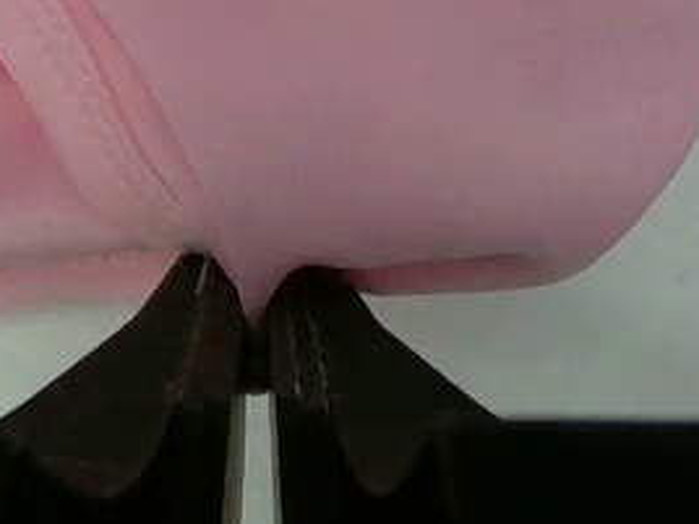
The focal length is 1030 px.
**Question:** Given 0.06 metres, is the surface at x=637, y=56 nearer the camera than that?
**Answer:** Nope

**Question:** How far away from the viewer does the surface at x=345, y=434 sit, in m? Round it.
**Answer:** 0.08 metres

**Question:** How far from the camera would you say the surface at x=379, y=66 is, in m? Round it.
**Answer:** 0.14 metres

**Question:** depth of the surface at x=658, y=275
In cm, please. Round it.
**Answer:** 21 centimetres

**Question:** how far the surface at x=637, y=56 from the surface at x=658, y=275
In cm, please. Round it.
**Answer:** 8 centimetres

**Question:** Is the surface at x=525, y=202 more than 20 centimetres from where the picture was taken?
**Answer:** Nope

